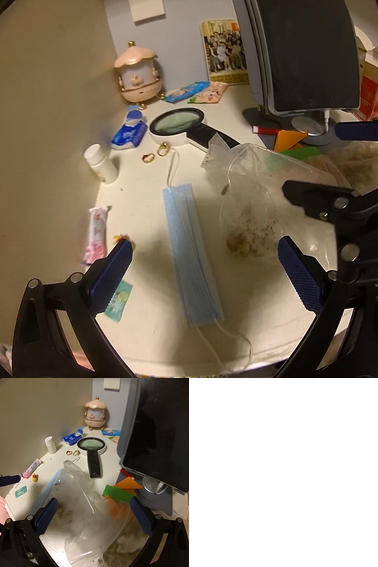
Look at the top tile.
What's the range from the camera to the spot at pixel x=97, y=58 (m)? Maybe 0.266 m.
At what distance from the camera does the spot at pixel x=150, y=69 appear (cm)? The spot at pixel x=150, y=69 sits about 36.3 cm away.
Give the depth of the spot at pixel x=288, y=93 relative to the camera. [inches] 7.1 in or so.
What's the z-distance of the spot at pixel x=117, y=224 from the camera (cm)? About 22.3 cm.
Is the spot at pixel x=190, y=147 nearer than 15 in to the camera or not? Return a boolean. true
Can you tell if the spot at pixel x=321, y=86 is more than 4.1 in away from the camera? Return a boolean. true
